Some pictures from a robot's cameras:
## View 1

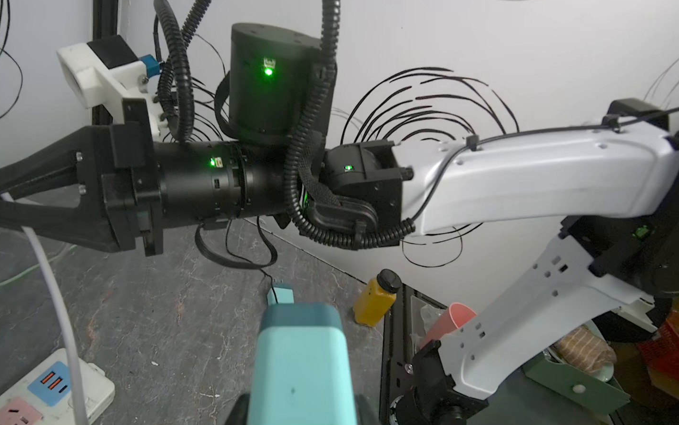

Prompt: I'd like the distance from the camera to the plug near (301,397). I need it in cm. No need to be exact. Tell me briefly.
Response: Roughly 7 cm from the viewpoint.

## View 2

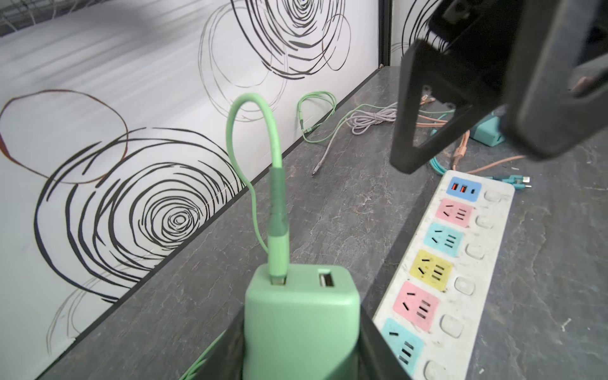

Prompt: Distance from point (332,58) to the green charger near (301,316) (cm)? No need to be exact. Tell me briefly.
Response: They're about 64 cm apart.

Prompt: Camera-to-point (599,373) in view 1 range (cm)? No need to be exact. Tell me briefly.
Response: It's roughly 70 cm from the lens.

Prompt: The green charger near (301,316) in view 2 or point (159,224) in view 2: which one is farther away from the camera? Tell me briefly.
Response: Point (159,224) in view 2 is deeper.

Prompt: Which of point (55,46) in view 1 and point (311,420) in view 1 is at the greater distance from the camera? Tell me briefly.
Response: point (55,46) in view 1

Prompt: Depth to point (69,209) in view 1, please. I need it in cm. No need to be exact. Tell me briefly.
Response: About 17 cm from the camera.

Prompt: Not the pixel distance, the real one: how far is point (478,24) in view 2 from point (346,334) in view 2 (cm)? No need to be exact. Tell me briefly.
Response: Roughly 17 cm in a straight line.

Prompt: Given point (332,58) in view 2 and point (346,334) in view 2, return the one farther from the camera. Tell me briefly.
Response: It would be point (332,58) in view 2.

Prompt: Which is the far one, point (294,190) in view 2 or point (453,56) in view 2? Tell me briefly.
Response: It's point (294,190) in view 2.

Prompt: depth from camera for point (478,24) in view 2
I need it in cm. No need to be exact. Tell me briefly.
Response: Around 12 cm.

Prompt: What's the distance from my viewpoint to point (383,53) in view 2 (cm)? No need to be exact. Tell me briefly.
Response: Point (383,53) in view 2 sits about 71 cm away.

